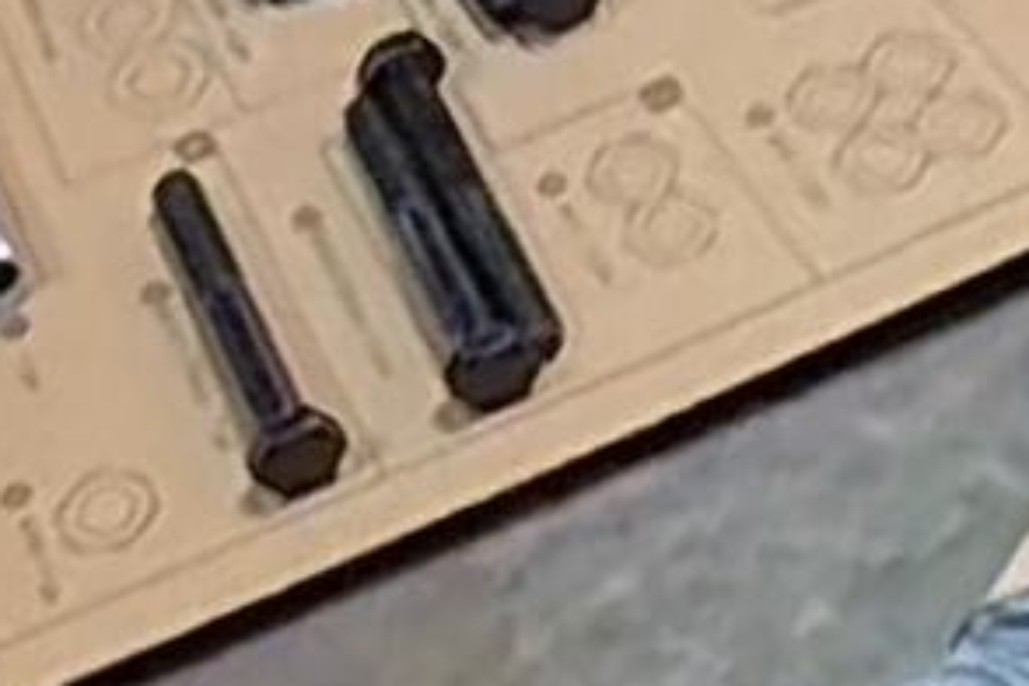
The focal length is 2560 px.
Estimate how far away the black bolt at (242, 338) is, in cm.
46.2
